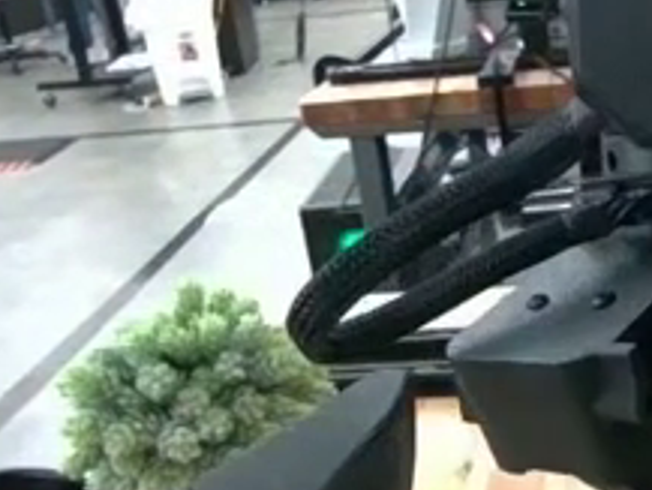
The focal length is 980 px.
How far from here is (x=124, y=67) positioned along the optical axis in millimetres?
6098

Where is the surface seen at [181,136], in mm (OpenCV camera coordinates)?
(-697, -555, 5317)

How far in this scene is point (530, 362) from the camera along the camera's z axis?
19.4cm

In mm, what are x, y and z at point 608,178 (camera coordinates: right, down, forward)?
(69, -16, 232)

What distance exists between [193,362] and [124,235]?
3483mm

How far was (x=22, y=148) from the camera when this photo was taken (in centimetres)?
552.4

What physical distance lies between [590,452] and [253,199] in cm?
394.6

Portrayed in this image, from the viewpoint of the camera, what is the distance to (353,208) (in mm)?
2272

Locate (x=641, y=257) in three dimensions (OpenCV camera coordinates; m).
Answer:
(0.071, 0.003, 0.212)

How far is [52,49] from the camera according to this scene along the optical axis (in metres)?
6.657

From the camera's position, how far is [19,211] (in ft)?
14.887

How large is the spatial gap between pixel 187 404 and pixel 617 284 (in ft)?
1.321

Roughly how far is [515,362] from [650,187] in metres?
0.060

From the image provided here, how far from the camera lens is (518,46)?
5.520 feet

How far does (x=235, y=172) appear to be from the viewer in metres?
4.519

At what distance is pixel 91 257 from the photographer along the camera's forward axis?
12.670 feet
